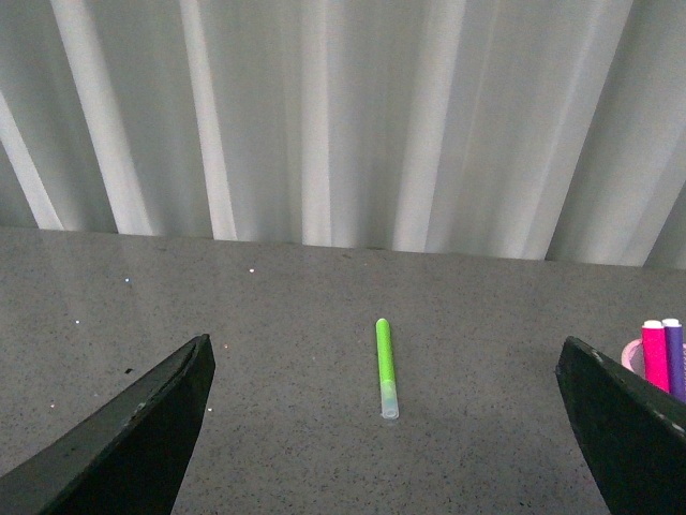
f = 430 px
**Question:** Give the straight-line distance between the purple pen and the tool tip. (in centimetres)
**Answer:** 37.0 cm

